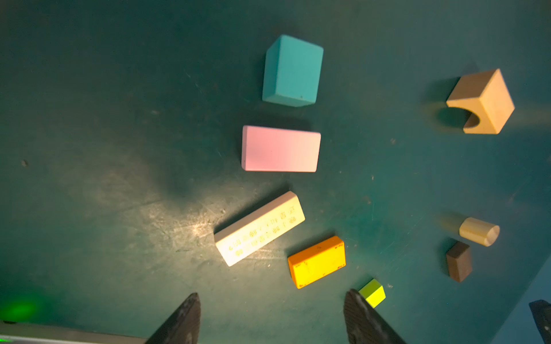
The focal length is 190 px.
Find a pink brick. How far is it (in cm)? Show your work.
Location: (276, 149)
Opposite edges: (242, 147), (318, 151)
Apparent span = √((318 - 242)² + (151 - 147)²) = 76 px
True span ≈ 6.1 cm
Distance from the camera = focal length × true span / apparent span = 190 × 6.1 / 76 = 15.2 cm
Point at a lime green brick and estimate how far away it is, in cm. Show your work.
Location: (372, 291)
Opposite edges: (366, 284), (381, 301)
Apparent span = √((381 - 366)² + (301 - 284)²) = 23 px
True span ≈ 2.7 cm
Distance from the camera = focal length × true span / apparent span = 190 × 2.7 / 23 = 22.3 cm
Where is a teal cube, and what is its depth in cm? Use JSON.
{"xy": [293, 56], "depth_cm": 11.5}
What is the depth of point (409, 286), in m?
0.285
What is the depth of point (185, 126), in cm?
13.1
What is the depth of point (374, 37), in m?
0.159
